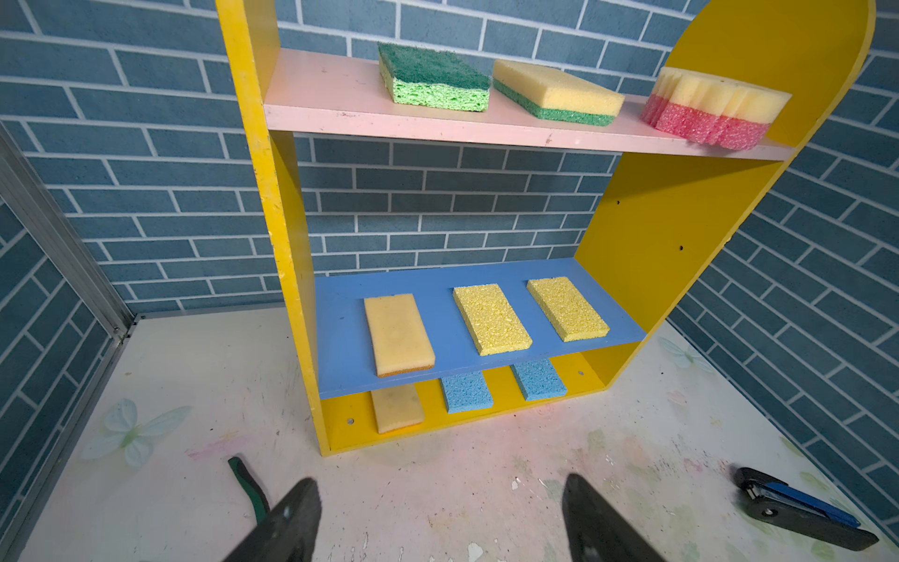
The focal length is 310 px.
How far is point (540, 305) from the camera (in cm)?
50.6
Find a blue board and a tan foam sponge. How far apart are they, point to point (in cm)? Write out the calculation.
Blue board: pixel (348, 375), depth ≈ 37.5 cm
Tan foam sponge: pixel (404, 352), depth ≈ 38.3 cm
Difference across the image ≈ 7.0 cm
Depth difference = 38.3 − 37.5 = 0.8 cm
Straight-line distance = √(difference across the image² + depth difference²) = √(7.0² + 0.8²) = 7.0 cm
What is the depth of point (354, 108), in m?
0.19
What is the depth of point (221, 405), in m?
0.48
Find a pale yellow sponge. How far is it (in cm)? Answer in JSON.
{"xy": [497, 332], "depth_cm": 43.4}
